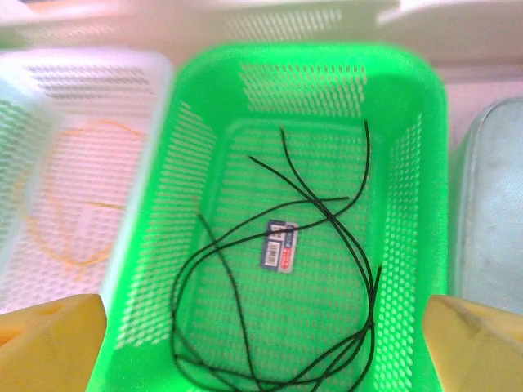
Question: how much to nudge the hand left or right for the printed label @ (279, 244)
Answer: right by 2 centimetres

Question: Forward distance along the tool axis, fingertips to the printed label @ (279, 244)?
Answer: 22 centimetres

